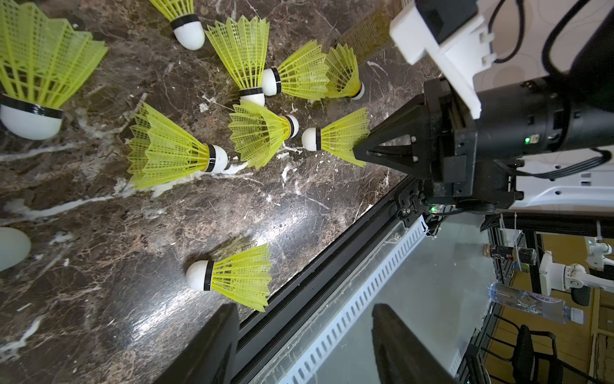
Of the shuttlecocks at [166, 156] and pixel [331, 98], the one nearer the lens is the shuttlecocks at [166, 156].
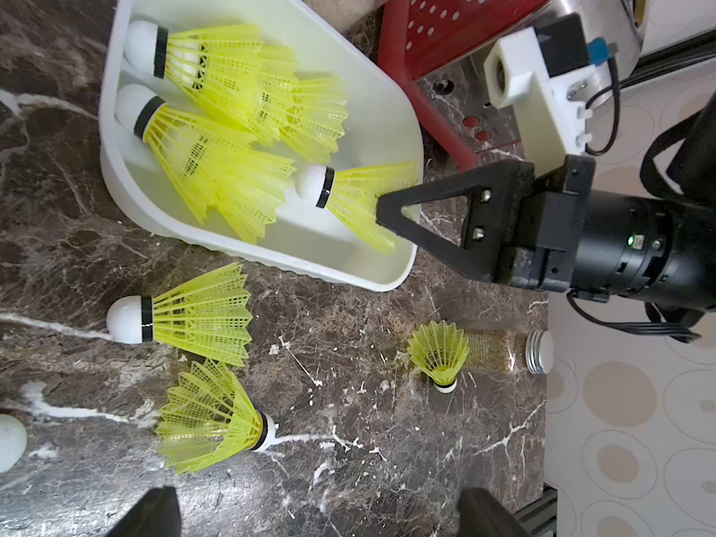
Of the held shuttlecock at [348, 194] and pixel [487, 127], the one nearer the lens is the held shuttlecock at [348, 194].
